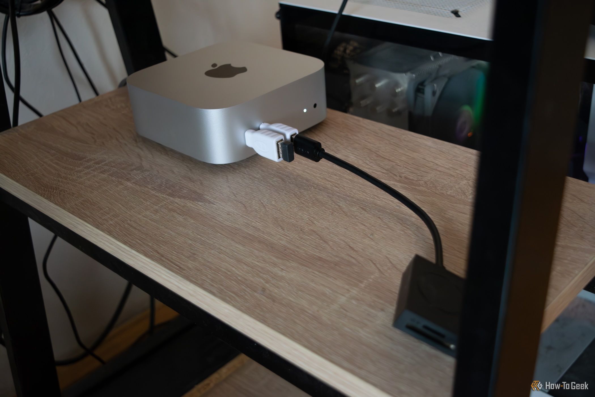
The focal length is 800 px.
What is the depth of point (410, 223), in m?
0.538
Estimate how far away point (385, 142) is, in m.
0.630
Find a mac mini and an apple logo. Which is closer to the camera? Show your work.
Mac mini: pixel (225, 99), depth ≈ 60.6 cm
Apple logo: pixel (225, 71), depth ≈ 66.7 cm
Comparison: 60.6 < 66.7
Answer: mac mini
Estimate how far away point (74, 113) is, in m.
0.721
